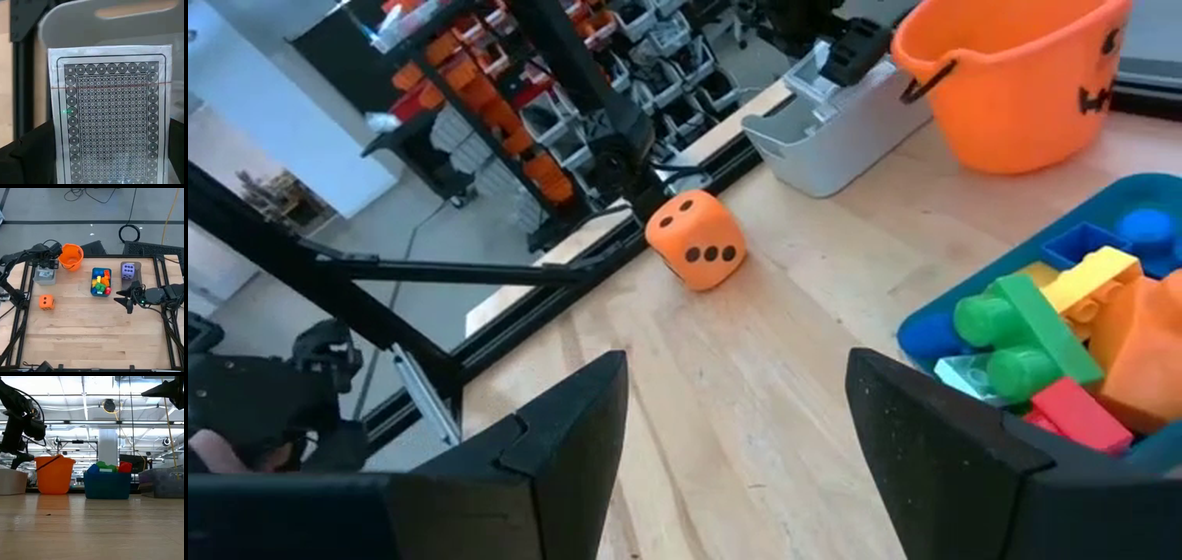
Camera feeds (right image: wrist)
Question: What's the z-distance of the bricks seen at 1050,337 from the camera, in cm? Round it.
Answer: The range from the camera to the bricks seen at 1050,337 is 24 centimeters.

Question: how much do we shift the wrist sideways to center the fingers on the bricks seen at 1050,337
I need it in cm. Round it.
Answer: In the left-right direction, the bricks seen at 1050,337 is displaced from the claw by 17 centimeters right.

